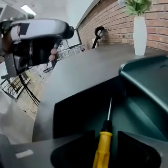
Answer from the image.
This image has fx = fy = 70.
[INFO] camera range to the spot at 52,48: 16.1 cm.
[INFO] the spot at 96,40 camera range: 96.9 cm.
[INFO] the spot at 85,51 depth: 84.4 cm.
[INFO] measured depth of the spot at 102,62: 37.4 cm.
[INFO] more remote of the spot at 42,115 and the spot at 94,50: The spot at 94,50.
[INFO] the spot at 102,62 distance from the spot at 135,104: 30.1 cm.
